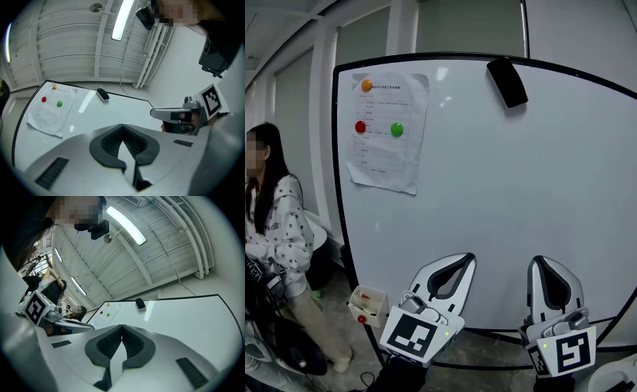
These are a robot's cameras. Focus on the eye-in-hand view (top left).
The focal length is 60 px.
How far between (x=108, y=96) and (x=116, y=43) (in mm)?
1422

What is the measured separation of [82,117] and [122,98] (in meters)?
0.374

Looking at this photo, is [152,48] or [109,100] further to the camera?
[152,48]

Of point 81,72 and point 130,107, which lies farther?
point 81,72

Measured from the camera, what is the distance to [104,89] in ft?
4.632

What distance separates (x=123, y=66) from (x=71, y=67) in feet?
4.590

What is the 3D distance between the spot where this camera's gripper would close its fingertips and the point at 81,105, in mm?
293

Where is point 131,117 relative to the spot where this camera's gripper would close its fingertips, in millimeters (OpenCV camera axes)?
(61, 99, 311)

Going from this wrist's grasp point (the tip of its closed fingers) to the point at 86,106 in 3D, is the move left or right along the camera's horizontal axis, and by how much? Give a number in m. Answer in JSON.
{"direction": "left", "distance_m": 0.213}

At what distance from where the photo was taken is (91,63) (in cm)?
121.6

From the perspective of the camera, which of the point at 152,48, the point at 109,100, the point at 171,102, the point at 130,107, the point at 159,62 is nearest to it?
the point at 109,100

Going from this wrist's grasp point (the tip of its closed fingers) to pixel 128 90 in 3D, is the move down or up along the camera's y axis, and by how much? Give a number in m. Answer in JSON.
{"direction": "up", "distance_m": 0.257}

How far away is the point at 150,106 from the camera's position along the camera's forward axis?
75.6 cm

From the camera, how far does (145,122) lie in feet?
1.477

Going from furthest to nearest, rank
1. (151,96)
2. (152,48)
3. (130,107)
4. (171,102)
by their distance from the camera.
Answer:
(151,96)
(171,102)
(152,48)
(130,107)

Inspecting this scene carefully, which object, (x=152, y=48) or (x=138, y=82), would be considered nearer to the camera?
(x=152, y=48)

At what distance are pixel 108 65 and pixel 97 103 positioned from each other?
54.82 inches

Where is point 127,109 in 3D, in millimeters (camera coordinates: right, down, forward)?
(44, 103, 468)

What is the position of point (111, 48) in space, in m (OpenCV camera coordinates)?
(-0.246, -1.165, 1.124)

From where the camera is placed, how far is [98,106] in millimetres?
345

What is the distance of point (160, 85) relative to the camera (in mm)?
1486

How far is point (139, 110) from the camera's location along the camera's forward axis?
55.3cm

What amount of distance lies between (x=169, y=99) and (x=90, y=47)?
2.293 meters

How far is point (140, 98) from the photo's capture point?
1.499 m

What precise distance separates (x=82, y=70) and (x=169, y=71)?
7.419 feet

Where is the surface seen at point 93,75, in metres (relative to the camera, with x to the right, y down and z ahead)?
(-0.724, -0.561, 1.361)

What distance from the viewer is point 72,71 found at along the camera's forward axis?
1151mm
